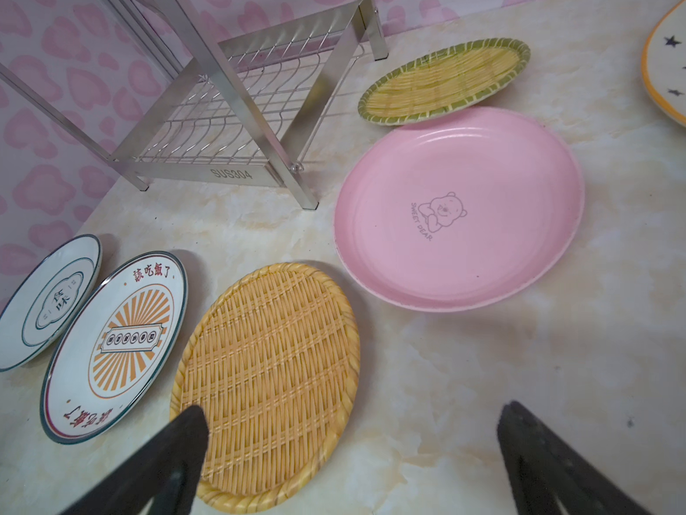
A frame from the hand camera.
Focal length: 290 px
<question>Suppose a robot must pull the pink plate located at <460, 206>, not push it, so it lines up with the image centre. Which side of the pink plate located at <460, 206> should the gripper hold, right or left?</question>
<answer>left</answer>
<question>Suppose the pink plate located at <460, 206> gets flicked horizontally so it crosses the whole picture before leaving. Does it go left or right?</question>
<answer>left</answer>
